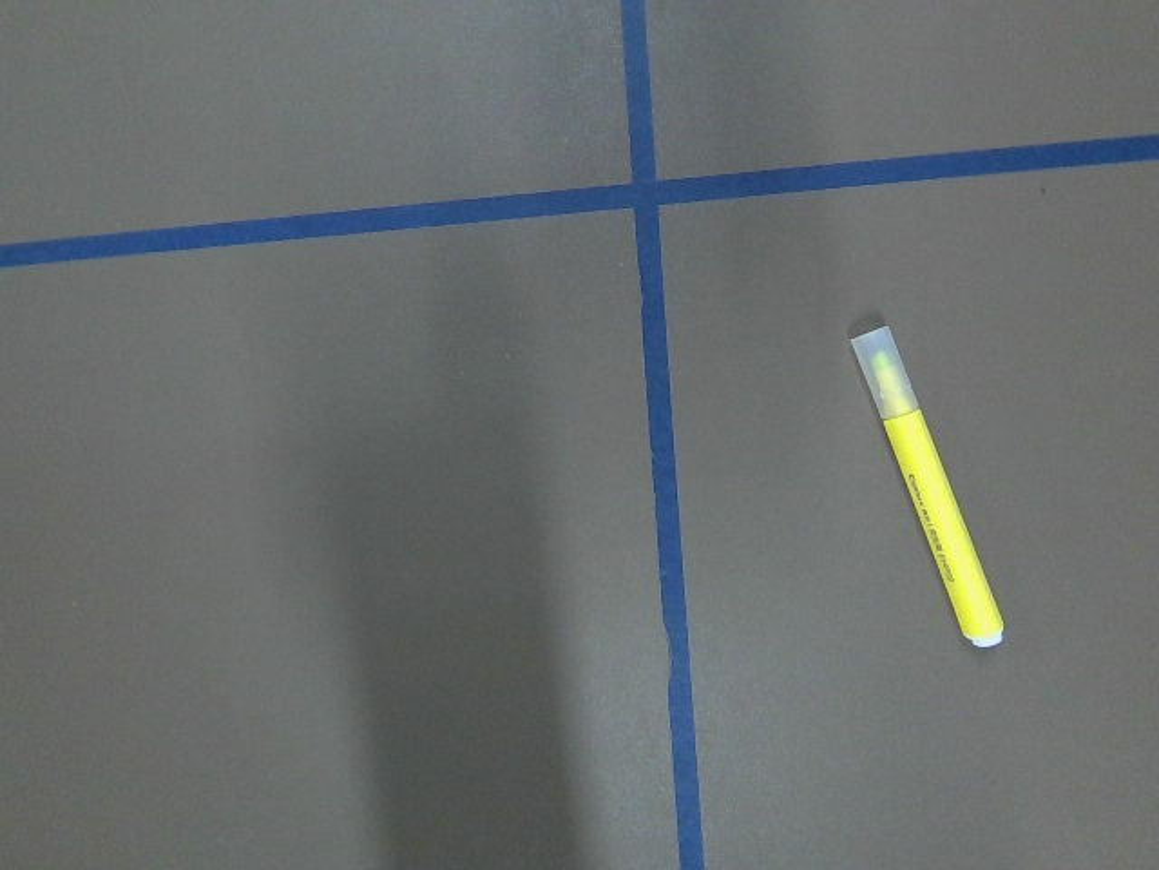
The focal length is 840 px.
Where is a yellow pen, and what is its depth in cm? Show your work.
Location: (929, 488)
Endpoints: (868, 331), (989, 644)
Span in the image = sqrt((989 - 868)^2 + (644 - 331)^2) = 336 px
Physical span: about 13.4 cm
Depth = focal length * physical span / span in the image = 840 * 13.4 / 336 = 33.5 cm
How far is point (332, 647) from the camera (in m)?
0.365
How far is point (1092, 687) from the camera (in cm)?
34.1
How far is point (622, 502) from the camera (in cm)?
35.4
